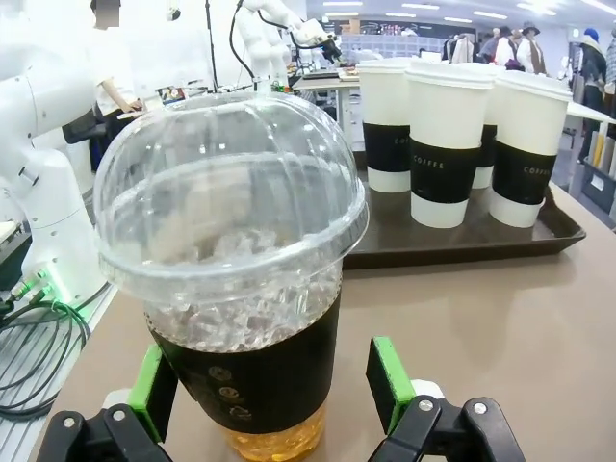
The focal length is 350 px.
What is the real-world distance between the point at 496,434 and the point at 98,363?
10.64 inches

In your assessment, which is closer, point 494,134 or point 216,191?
point 216,191

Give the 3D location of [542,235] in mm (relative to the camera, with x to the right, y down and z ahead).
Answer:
(269, -5, 339)

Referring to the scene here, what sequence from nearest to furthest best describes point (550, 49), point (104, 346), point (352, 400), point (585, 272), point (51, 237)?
point (352, 400)
point (104, 346)
point (585, 272)
point (51, 237)
point (550, 49)

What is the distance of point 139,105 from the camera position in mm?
1828

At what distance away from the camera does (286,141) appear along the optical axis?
94mm

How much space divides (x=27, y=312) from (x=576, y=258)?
82.0 centimetres

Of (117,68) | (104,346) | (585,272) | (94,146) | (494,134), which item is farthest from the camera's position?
(94,146)

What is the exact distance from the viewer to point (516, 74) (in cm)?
28.7

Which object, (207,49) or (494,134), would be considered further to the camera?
(207,49)

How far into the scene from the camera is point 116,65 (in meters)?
1.755

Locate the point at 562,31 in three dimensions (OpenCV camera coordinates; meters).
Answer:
(3.821, -3.133, 3.525)

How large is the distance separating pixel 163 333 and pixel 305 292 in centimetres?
4.7

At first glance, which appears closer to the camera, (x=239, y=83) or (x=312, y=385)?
(x=312, y=385)

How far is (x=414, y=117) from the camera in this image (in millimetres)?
319

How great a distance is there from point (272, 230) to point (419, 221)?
0.317 meters

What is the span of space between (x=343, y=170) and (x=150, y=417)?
0.092 meters

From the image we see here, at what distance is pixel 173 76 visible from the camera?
1.924m

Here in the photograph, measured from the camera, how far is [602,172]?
2.189 metres

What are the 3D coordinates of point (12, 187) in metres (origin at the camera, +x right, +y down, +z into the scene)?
(-0.446, -0.079, 0.383)

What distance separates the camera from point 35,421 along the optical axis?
1.003ft

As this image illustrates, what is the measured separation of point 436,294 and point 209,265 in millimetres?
246

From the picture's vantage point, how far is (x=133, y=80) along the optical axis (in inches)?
70.35
